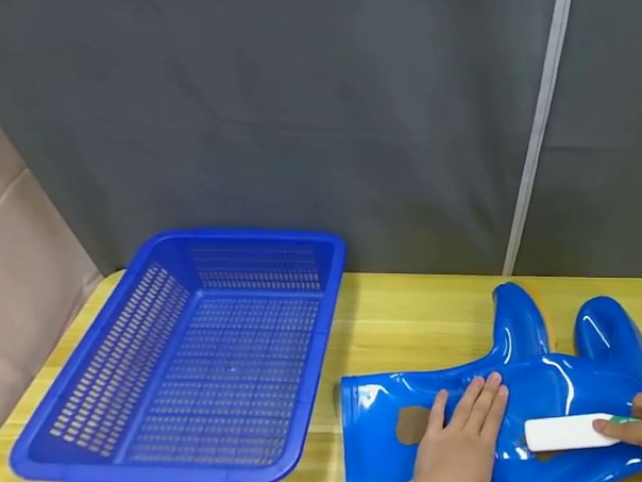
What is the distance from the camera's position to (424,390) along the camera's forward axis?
0.56 m

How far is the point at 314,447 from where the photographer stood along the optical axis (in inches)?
22.06

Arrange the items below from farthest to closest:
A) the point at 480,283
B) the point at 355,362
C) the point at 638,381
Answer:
the point at 480,283, the point at 355,362, the point at 638,381

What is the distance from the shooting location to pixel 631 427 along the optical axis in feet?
1.26

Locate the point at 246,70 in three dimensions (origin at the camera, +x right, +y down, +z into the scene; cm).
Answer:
(-7.2, -19.2, 54.3)

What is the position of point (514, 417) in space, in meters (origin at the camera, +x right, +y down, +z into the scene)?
(0.205, 0.213, 0.498)

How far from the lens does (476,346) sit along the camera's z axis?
24.28 inches

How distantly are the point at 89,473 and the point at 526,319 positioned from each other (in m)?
0.46

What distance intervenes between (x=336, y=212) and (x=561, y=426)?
1.293ft

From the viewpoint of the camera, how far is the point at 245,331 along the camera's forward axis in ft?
2.30

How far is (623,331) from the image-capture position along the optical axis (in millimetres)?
538

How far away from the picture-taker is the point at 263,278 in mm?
736

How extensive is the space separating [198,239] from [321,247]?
0.17 m

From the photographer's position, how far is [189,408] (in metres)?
0.63

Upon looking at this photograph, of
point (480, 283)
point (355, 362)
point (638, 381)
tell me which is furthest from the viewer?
point (480, 283)

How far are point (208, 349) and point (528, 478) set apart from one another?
0.43 m

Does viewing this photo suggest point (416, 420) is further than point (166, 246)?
No

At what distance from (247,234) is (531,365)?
1.353 ft

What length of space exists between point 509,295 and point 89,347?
479 mm

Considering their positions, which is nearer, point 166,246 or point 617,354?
point 617,354

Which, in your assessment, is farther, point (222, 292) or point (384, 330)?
point (222, 292)

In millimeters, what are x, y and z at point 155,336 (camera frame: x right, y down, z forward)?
(-204, 136, 689)

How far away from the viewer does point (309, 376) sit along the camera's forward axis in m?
0.52
